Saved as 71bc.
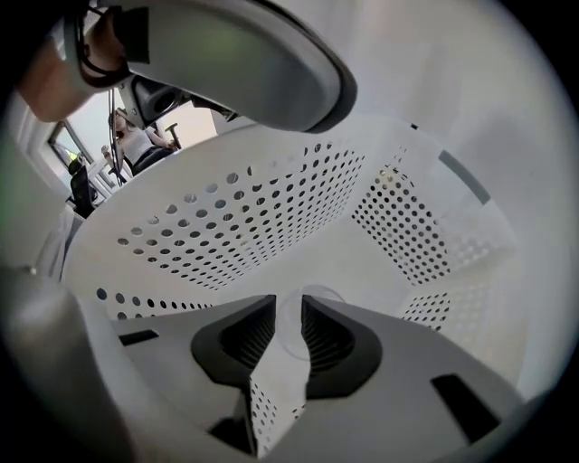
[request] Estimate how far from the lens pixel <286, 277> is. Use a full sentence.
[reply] The depth of pixel <286, 277> is 23.3 centimeters.
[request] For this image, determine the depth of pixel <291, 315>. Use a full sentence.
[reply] Along the camera's viewing axis, pixel <291, 315> is 21.2 centimeters out.
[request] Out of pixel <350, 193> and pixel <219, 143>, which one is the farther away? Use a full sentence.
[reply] Looking at pixel <350, 193> and pixel <219, 143>, the one further back is pixel <350, 193>.
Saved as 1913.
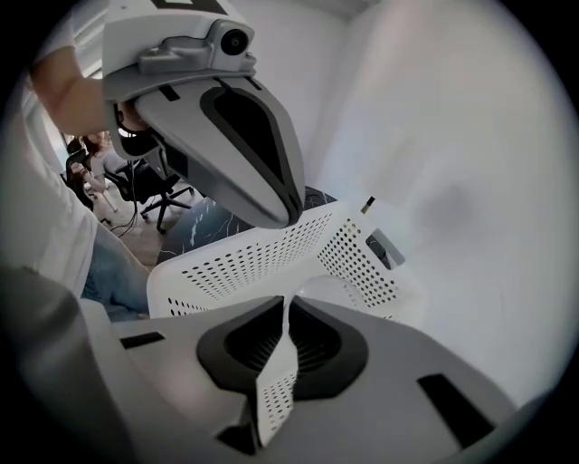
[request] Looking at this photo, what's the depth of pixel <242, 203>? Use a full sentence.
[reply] The camera sees pixel <242, 203> at a depth of 7.4 centimeters.
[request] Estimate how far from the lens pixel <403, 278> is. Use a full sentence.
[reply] Looking through the camera, pixel <403, 278> is about 20.5 centimeters away.
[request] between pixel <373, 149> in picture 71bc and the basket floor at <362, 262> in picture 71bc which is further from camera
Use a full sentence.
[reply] Of pixel <373, 149> in picture 71bc and the basket floor at <362, 262> in picture 71bc, the one with the larger depth is the basket floor at <362, 262> in picture 71bc.
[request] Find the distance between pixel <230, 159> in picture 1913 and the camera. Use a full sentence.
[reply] The image puts pixel <230, 159> in picture 1913 at a depth of 6.6 centimeters.
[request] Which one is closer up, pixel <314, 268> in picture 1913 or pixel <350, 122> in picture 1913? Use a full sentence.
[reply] Out of pixel <314, 268> in picture 1913 and pixel <350, 122> in picture 1913, closest to the camera is pixel <314, 268> in picture 1913.
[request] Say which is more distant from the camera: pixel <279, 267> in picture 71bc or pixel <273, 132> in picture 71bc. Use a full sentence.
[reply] Seen from the camera, of pixel <279, 267> in picture 71bc and pixel <273, 132> in picture 71bc the further one is pixel <279, 267> in picture 71bc.
